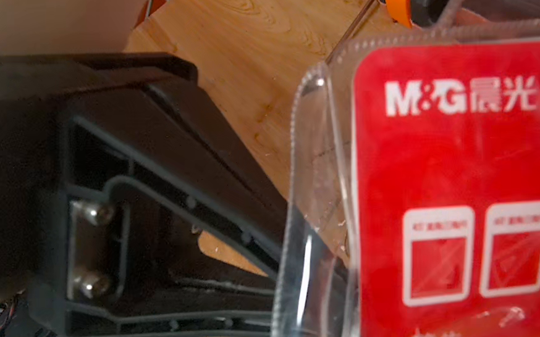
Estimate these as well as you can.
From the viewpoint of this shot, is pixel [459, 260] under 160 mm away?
yes
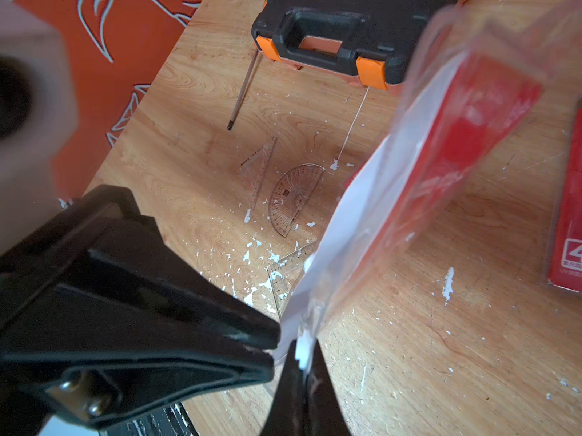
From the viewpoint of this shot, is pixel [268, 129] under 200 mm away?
no
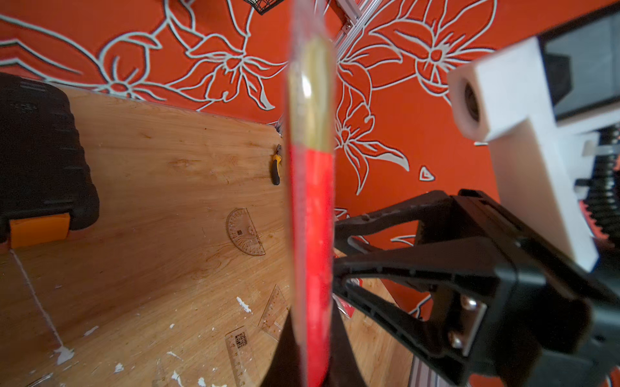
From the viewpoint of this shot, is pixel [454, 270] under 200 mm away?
yes
